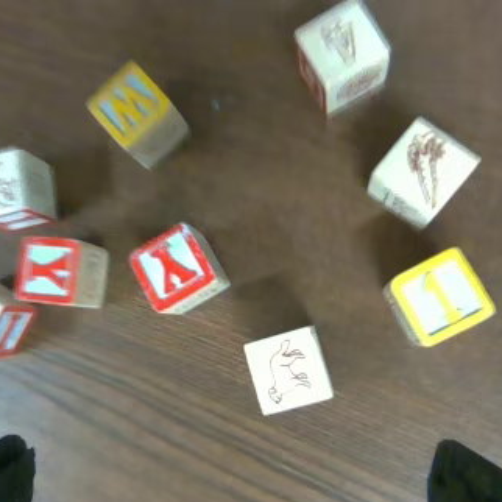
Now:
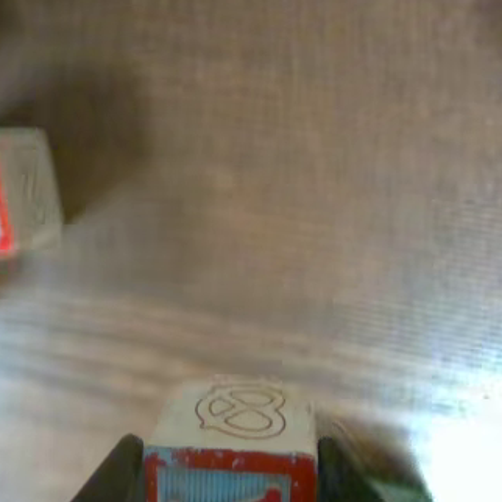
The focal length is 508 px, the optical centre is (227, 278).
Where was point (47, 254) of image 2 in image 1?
[86, 321]
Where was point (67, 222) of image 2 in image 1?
[105, 303]
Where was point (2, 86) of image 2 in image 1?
[94, 223]
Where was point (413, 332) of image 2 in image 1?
[298, 423]
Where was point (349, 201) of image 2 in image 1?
[270, 328]
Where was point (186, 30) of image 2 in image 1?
[198, 216]
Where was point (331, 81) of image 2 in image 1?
[271, 258]
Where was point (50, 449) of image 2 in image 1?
[43, 456]
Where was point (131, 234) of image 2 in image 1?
[139, 320]
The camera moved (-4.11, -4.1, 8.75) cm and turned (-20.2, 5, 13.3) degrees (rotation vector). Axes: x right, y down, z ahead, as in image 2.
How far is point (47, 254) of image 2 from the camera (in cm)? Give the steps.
Match in image 1: (86, 321)
Lens distortion: small
With the camera's turn undone = (86, 321) rotated by (20.2, -5, -13.3) degrees = (26, 178)
Shift in y = 178 − 254 = -76 px
Pixels from centre = 178 − 278 = -100 px
Depth = (focal length × move down − pixels from centre × move ahead) / shift = (508 × (-4.1) − (-100) × 8.75) / (-76) = (-2082.8 − (-875)) / (-76) = -1207.8 / (-76) = 15.9 cm
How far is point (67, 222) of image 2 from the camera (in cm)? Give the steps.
Match in image 1: (105, 303)
Lens distortion: small
With the camera's turn undone = (105, 303) rotated by (20.2, -5, -13.3) degrees = (40, 154)
Shift in y = 154 − 222 = -68 px
Pixels from centre = 154 − 278 = -124 px
Depth = (focal length × move down − pixels from centre × move ahead) / shift = (508 × (-4.1) − (-124) × 8.75) / (-68) = (-2082.8 − (-1085)) / (-68) = -997.8 / (-68) = 14.7 cm
